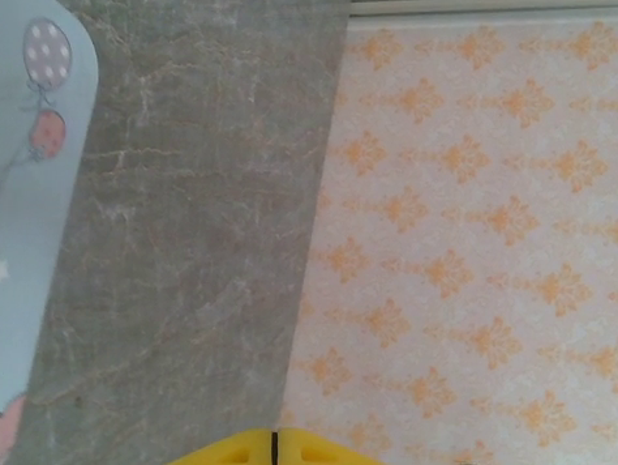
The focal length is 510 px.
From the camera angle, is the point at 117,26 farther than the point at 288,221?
No

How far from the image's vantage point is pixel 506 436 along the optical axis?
0.577m

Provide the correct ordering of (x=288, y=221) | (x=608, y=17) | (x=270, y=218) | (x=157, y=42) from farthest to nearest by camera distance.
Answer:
1. (x=608, y=17)
2. (x=288, y=221)
3. (x=270, y=218)
4. (x=157, y=42)

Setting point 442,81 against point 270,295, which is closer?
point 270,295

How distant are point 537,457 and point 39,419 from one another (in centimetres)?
53.0

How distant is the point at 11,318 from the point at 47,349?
0.124m

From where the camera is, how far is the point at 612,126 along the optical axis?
0.609 m

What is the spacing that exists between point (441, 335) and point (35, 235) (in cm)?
55.2

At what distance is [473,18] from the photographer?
67.0 cm

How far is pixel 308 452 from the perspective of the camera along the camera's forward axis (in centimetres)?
8.0

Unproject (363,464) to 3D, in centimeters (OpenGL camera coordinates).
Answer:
(0.8, -3.5, -7.5)

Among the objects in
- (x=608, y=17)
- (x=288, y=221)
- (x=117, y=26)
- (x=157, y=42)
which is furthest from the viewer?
(x=608, y=17)

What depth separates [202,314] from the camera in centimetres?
37.7

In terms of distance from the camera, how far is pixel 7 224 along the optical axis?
0.120m

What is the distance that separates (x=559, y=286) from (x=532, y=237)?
0.063m

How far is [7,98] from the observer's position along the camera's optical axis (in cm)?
11.7

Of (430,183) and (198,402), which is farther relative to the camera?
(430,183)

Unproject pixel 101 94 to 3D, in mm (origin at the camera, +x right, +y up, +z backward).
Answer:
(-104, 68, -251)

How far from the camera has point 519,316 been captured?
598mm

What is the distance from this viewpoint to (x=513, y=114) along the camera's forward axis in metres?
0.642

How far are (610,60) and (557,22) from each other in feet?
0.250

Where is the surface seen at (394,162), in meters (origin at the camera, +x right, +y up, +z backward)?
(0.107, 0.088, -0.672)

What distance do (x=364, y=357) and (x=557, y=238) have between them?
0.260 meters
